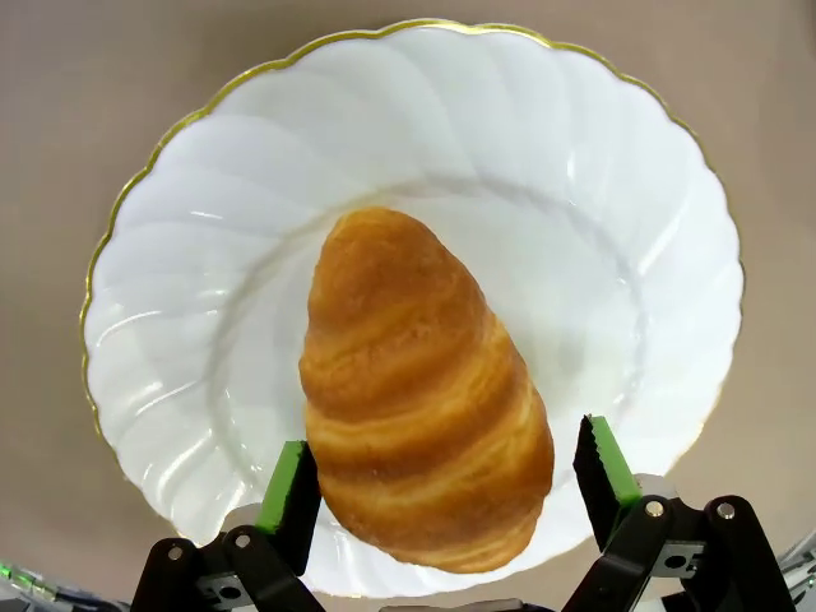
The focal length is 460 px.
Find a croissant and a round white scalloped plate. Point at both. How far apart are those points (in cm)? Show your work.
Croissant: at (421, 397), depth ≈ 10.3 cm
Round white scalloped plate: at (574, 191), depth ≈ 11.2 cm
Offset across the image ≈ 6.4 cm
Depth offset = 11.2 - 10.3 = 0.9 cm
Straight-line distance = √(offset across the image² + depth offset²) = √(6.4² + 0.9²) = 6.5 cm
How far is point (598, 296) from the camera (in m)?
0.13
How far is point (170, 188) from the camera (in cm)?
9.3
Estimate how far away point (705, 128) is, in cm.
11.6
